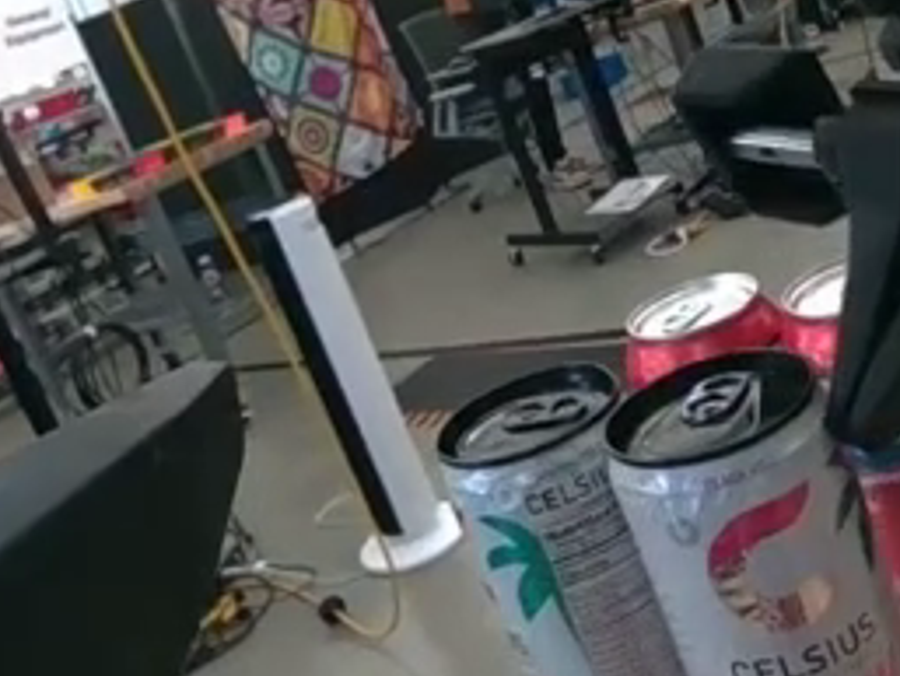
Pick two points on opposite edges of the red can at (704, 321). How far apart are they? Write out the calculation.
Actual size ≈ 5.6 cm
Edges: (628, 346), (768, 301)
Apparent size = √((768 − 628)² + (346 − 301)²) = 147 px
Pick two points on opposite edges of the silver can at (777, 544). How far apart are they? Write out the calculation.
Actual size ≈ 5.2 cm
Edges: (657, 590), (863, 512)
Apparent size = √((863 − 657)² + (590 − 512)²) = 220 px
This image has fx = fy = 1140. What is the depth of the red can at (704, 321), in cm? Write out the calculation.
Depth = focal length × actual size ÷ apparent size = 1140 × 5.6 ÷ 147 = 43.4 cm
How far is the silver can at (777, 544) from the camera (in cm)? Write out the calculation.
Depth = focal length × actual size ÷ apparent size = 1140 × 5.2 ÷ 220 = 26.9 cm
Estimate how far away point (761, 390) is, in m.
0.276
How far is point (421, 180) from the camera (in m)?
6.031
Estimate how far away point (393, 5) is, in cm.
581.6
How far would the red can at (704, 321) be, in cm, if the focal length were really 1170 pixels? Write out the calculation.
Depth = focal length × actual size ÷ apparent size = 1170 × 5.6 ÷ 147 = 44.6 cm
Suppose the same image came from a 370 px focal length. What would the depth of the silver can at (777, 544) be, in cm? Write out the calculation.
Depth = focal length × actual size ÷ apparent size = 370 × 5.2 ÷ 220 = 8.7 cm
